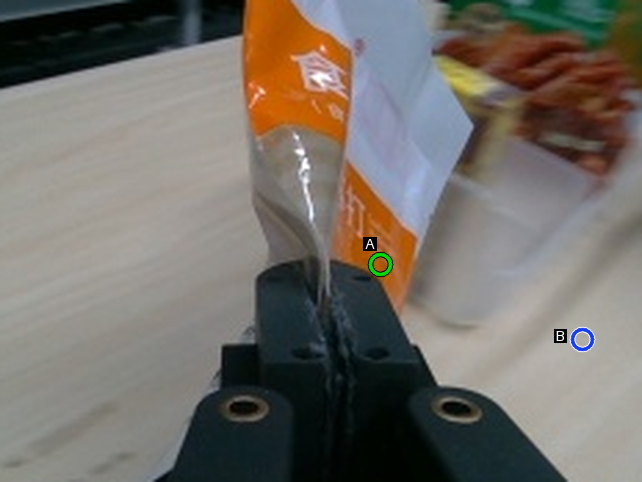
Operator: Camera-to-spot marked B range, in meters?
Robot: Approx. 0.350m.
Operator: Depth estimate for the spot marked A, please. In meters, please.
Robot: Approx. 0.151m.
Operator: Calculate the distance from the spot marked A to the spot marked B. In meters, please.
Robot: Approx. 0.244m.
